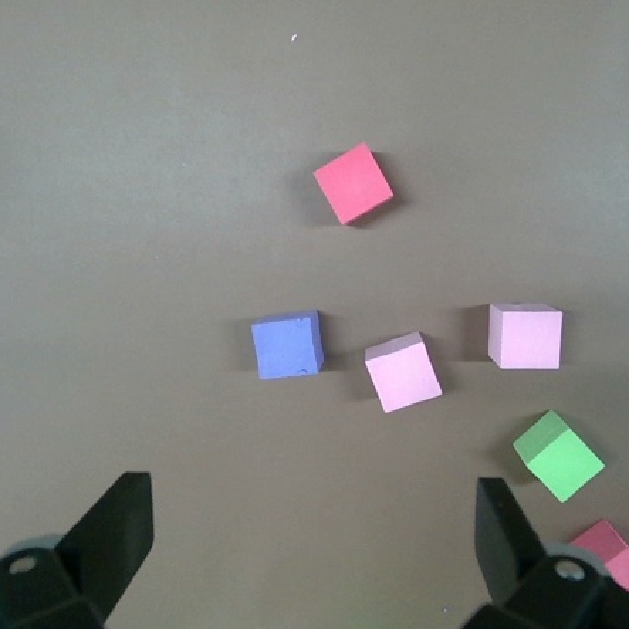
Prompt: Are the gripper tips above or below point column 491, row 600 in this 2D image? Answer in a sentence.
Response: The gripper tips appear above point column 491, row 600 in the 2D image.

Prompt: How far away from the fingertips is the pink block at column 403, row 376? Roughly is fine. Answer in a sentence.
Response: Measured from the fingertips, the pink block at column 403, row 376 is 0.41 meters away.

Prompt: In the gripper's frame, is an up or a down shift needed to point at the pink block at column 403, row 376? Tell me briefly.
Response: You'd move down.

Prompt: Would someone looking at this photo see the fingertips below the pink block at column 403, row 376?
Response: Yes.

